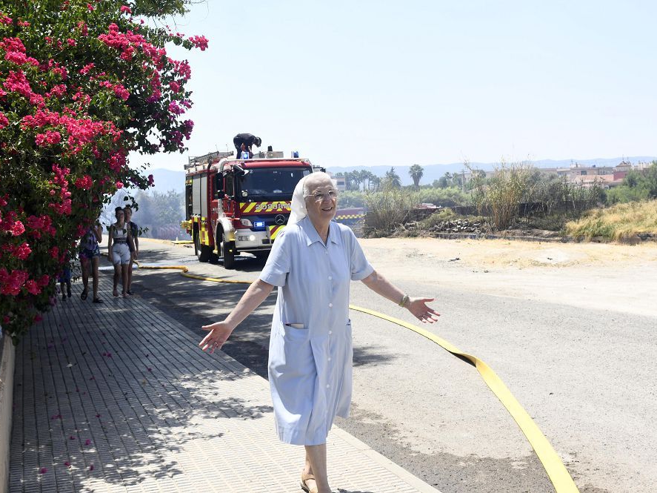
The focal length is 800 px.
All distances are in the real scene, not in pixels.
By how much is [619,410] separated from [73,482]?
4.39 metres

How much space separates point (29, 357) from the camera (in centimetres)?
907

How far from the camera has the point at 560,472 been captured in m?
5.17

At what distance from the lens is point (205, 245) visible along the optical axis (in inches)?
967

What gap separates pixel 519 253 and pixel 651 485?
775 inches

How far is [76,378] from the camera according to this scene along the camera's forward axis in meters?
7.94

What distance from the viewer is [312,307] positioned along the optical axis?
450cm

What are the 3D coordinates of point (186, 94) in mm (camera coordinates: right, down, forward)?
(-2650, -2829, 14865)

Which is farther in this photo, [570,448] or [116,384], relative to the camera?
[116,384]

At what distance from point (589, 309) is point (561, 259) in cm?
1043

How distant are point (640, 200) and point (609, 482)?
30038 mm

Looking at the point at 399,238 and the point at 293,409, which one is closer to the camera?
the point at 293,409

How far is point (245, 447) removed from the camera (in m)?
5.59

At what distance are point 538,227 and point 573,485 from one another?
85.3 feet

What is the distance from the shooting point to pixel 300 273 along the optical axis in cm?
457

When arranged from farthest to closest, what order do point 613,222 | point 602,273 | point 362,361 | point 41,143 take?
point 613,222
point 602,273
point 362,361
point 41,143

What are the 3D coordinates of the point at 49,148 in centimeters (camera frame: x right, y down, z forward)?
(-259, -91, 740)

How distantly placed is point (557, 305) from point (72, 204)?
8493 millimetres

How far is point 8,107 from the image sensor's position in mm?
7705

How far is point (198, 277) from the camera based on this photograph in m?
19.5

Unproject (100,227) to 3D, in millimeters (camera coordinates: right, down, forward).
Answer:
(-4082, -344, 14258)

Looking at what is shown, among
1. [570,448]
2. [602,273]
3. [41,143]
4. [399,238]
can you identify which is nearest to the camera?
[570,448]

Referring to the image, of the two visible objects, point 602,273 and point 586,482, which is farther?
point 602,273
